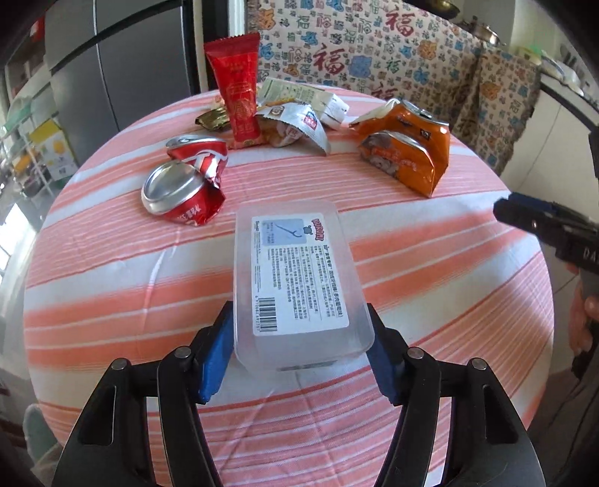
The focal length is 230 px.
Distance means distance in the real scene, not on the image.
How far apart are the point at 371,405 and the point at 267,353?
0.222 feet

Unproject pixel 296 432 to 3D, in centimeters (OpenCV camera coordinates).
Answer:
(0.1, 9.3, 9.2)

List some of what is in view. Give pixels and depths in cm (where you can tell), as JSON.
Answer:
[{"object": "clear plastic box", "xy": [295, 277]}, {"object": "striped tabletop", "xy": [112, 285], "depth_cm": 12.7}]

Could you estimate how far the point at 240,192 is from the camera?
181 mm

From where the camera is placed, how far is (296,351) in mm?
91

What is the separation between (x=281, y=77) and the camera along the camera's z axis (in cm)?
72.2

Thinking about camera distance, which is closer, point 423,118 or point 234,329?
point 234,329

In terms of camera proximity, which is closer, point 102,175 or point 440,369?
point 440,369

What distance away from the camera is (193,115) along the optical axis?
285 mm

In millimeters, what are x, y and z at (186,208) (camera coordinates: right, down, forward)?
(-78, -29, 154)

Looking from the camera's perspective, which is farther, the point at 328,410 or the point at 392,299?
the point at 392,299

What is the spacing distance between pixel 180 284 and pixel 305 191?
0.12 metres

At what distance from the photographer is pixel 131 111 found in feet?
2.37

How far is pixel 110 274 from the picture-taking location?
13.3cm

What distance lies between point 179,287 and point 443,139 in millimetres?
242

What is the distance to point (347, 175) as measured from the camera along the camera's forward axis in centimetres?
20.3

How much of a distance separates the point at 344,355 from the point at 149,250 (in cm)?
14.6

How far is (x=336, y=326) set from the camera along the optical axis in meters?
0.10
